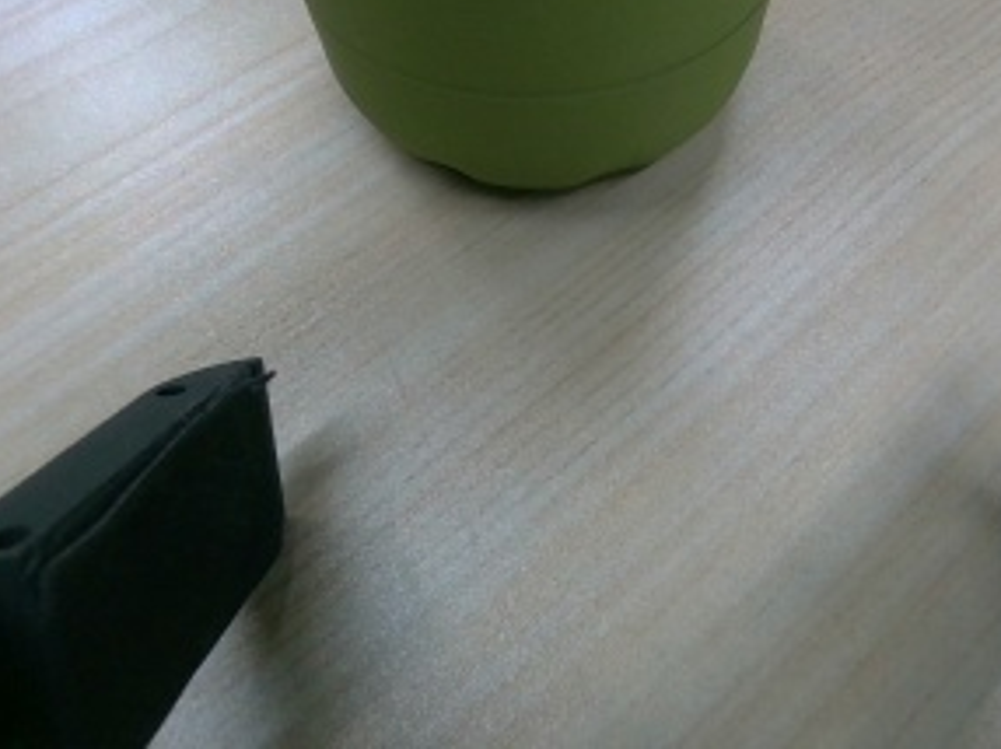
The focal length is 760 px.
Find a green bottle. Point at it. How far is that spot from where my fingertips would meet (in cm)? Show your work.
Where the fingertips would meet: at (649, 379), depth ≈ 11.4 cm
Green bottle: at (540, 33), depth ≈ 8.9 cm
Forward = object depth - fingertip depth = 8.9 - 11.4 = -2.5 cm
Right of the fingertips ≈ -1.5 cm
Down from the fingertips ≈ -4.2 cm
Distance = sqrt(forward^2 + right^2 + down^2) = sqrt((-2.5)^2 + (-1.5)^2 + (-4.2)^2) = 5.1 cm
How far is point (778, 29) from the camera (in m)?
0.138
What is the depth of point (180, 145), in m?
0.124
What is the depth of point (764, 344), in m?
0.109
